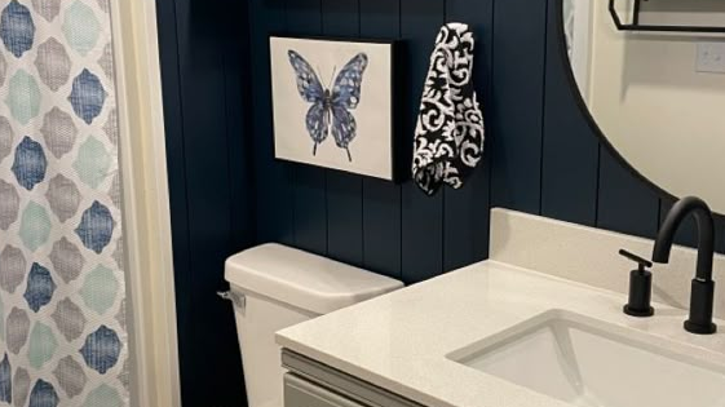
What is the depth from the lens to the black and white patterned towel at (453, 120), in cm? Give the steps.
Edge pixels: (458, 22), (433, 193)
Actual size parallel to the image plane ~ 34.1 cm
Apparent size = sqrt((458 - 433)**2 + (193 - 22)**2) = 173 px
Focal length ~ 960 px
Depth = focal length * actual size / apparent size = 960 * 34.1 / 173 = 189.2 cm
